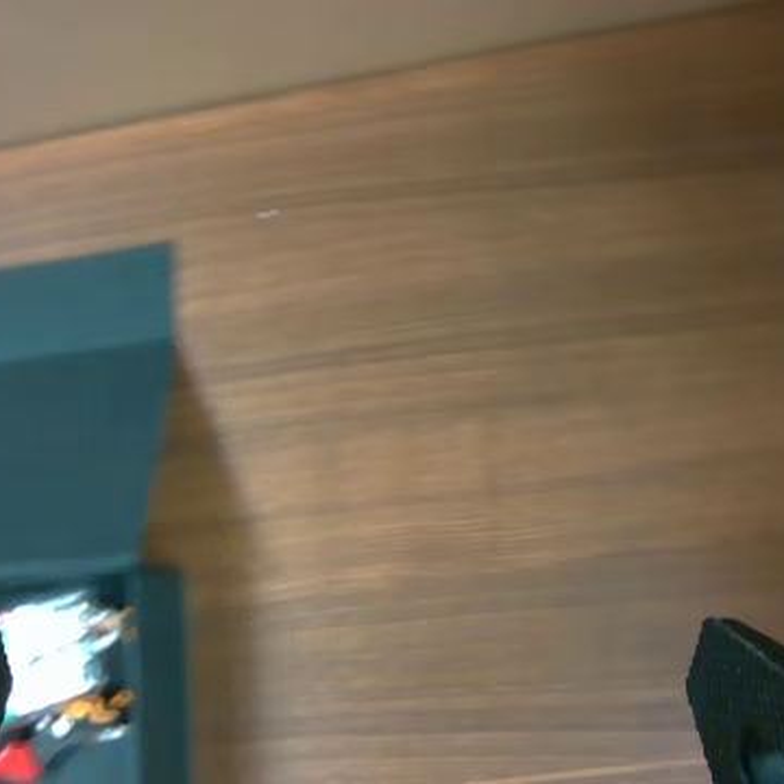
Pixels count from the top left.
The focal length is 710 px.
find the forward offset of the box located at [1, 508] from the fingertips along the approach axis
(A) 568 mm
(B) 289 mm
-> B
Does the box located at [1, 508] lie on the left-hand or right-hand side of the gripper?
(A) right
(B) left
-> B
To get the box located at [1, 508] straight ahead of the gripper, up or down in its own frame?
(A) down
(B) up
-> A
